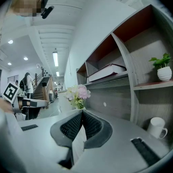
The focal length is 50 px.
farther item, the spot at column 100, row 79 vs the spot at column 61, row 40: the spot at column 61, row 40
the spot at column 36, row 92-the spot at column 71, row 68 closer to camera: the spot at column 71, row 68
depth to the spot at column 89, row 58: 40.6 cm
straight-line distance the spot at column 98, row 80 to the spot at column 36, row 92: 403.4 cm
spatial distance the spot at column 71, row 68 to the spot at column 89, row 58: 132.1 cm
